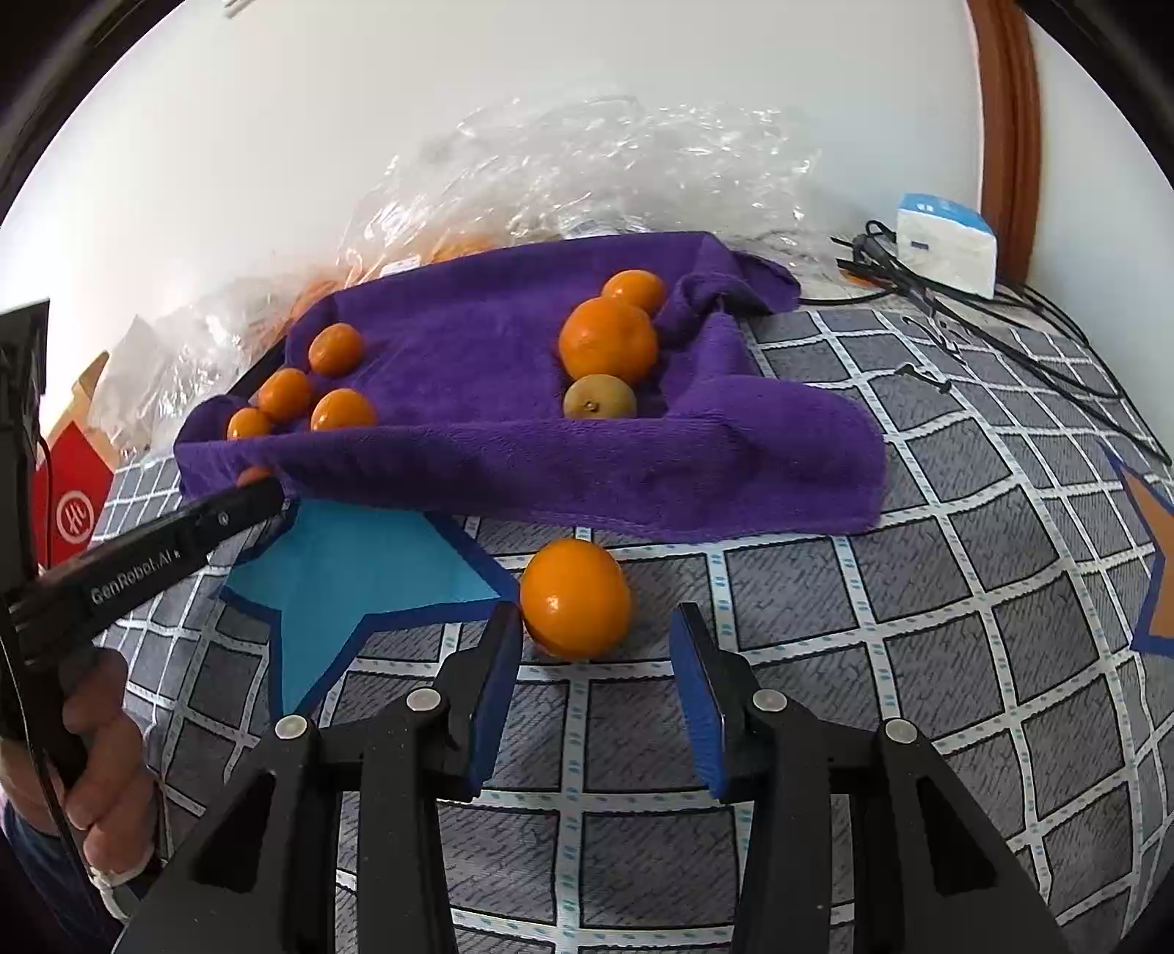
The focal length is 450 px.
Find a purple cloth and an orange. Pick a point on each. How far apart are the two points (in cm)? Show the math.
Purple cloth: at (727, 452), depth ≈ 12.6 cm
Orange: at (577, 601), depth ≈ 10.5 cm
Difference in the image plane ≈ 5.7 cm
Depth difference = 12.6 − 10.5 = 2.1 cm
Distance = √(difference in the image plane² + depth difference²) = √(5.7² + 2.1²) = 6.1 cm
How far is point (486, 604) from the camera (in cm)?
14.0
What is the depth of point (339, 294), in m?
0.321
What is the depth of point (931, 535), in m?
0.120
